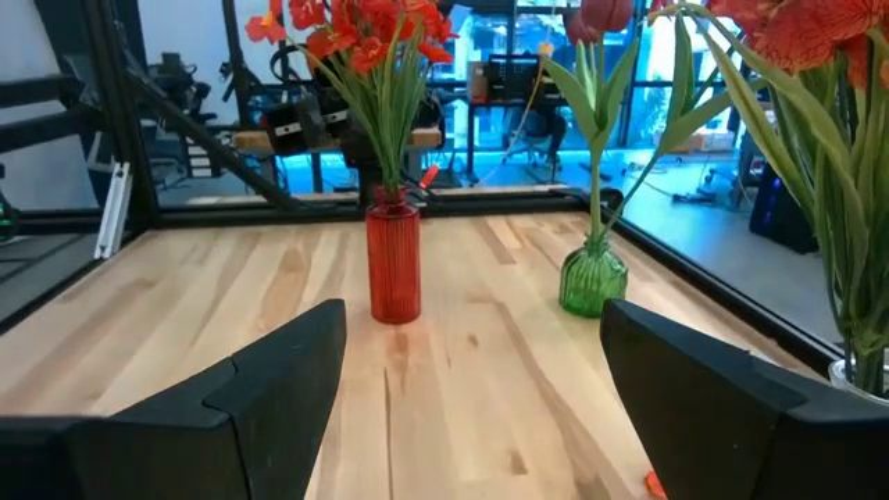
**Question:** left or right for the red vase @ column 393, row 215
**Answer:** left

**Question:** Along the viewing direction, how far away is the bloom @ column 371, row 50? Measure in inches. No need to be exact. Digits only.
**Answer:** 13

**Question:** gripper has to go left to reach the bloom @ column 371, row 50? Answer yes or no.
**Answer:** yes

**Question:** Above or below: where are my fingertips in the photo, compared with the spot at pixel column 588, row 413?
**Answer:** above

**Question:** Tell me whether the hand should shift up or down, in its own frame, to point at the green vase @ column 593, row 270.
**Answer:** down

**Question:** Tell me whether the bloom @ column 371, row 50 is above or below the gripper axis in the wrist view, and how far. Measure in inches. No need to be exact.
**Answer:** up by 3

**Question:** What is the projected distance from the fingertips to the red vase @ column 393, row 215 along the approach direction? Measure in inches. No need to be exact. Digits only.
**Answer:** 12

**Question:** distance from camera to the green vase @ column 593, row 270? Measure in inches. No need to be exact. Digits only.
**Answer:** 17

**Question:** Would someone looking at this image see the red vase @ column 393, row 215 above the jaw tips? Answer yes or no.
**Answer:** yes

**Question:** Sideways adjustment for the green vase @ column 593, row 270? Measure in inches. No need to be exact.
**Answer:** right by 5

